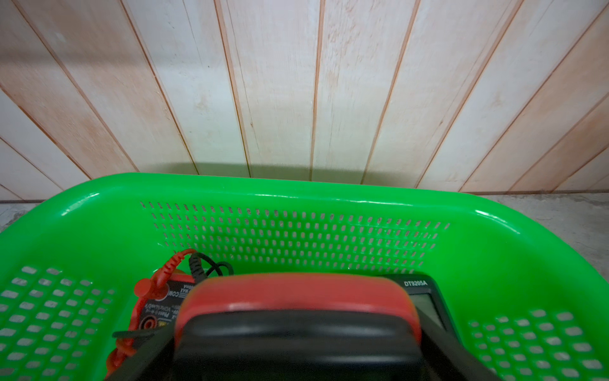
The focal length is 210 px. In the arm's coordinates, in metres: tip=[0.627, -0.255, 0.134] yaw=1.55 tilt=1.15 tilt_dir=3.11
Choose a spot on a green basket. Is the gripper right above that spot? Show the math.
Green basket: at (297, 192)
Going straight down, the gripper lands at: (299, 315)
Error right in the image: about -0.001 m
Error up in the image: about 0.079 m
Image right, in the arm's axes = (cos(yaw), sin(yaw)) = (cos(1.55), sin(1.55)) = (0.021, 1.000)
Image up, in the arm's axes = (-sin(yaw), cos(yaw)) = (-1.000, 0.021)
Move = error right * image right + error up * image up = -0.001 * (0.021, 1.000) + 0.079 * (-1.000, 0.021) = (-0.079, 0.001) m
New position = tip + move = (0.627, -0.255) + (-0.079, 0.001) = (0.548, -0.254) m
Length of the move = sqrt((-0.079)^2 + 0.001^2) = 0.079 m
Lined up (within 0.02 m)? 0.079 >= 0.02, so no
